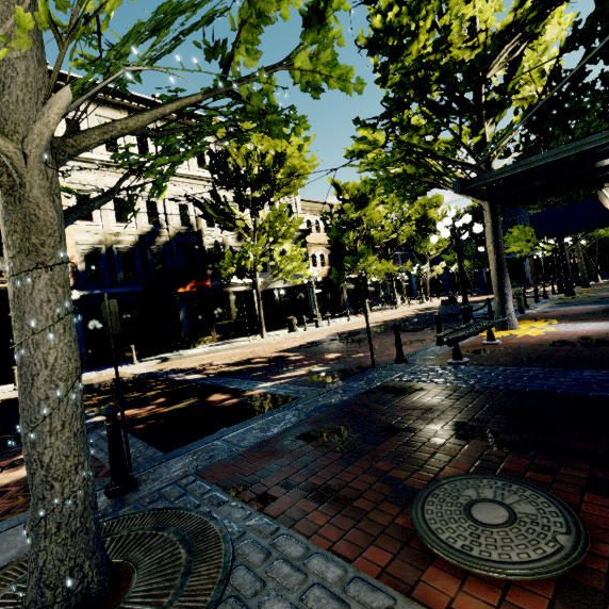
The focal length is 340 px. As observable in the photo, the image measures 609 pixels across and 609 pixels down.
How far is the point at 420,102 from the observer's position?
23.1 feet

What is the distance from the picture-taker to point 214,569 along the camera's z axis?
7.45 ft

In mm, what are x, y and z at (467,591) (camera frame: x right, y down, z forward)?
(882, 1540, 1836)

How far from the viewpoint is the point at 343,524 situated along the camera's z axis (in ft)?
8.34

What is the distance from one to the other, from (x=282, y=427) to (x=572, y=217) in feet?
51.2

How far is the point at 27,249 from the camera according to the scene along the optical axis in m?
2.05

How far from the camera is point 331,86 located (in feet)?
9.62

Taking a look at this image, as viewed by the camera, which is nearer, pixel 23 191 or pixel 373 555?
pixel 23 191

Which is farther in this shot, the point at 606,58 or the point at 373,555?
the point at 606,58

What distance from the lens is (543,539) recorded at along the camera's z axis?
202 cm

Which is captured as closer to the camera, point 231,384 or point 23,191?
point 23,191

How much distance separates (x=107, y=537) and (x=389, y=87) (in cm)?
848

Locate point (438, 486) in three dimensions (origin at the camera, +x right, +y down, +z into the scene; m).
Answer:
(1.07, 1.45, 2.72)

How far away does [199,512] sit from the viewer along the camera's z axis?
295 cm

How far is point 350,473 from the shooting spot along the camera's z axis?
3248 mm

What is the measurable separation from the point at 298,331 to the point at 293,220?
6.37 meters

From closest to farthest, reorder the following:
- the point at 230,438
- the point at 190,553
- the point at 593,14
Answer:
1. the point at 190,553
2. the point at 230,438
3. the point at 593,14

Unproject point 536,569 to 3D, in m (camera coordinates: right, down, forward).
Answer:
(1.25, 1.43, 1.83)

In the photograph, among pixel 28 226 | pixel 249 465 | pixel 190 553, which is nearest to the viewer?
pixel 28 226

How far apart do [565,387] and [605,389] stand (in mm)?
407

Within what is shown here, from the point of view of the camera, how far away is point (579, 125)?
868cm

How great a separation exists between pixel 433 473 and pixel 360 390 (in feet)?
9.43

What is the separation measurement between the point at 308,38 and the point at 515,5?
7.13m
